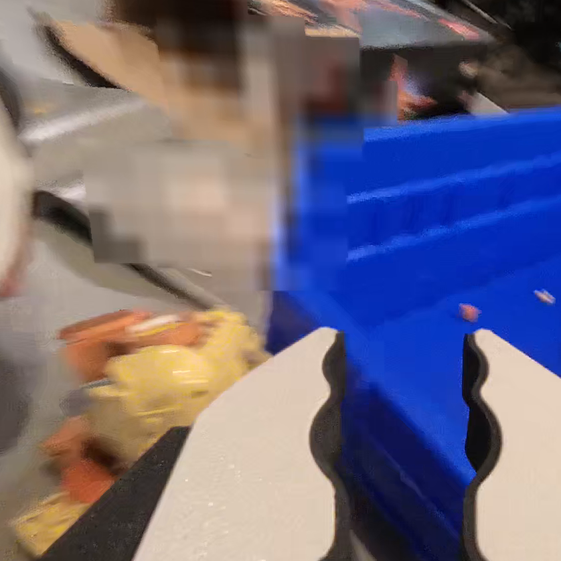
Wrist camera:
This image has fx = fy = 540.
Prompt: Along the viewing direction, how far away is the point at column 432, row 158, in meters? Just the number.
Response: 0.239

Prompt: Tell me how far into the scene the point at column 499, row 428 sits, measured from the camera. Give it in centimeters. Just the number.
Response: 8.6

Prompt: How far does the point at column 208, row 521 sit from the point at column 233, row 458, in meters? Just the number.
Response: 0.013

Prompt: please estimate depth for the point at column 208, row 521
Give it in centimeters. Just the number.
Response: 7.6

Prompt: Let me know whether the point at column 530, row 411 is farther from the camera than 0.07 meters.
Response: Yes.

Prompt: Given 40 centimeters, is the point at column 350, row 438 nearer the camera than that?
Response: Yes.

